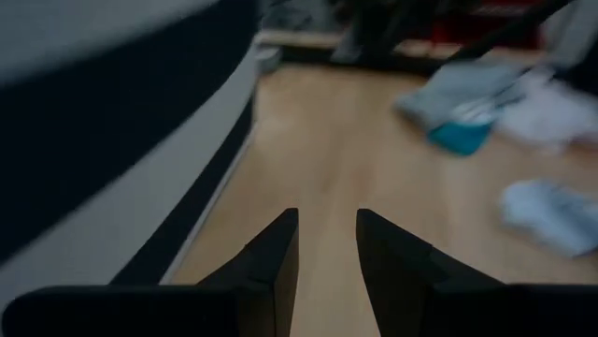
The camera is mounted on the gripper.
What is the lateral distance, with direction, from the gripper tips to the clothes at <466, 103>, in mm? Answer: right by 218
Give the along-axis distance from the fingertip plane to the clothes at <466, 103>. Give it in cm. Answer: 32.9
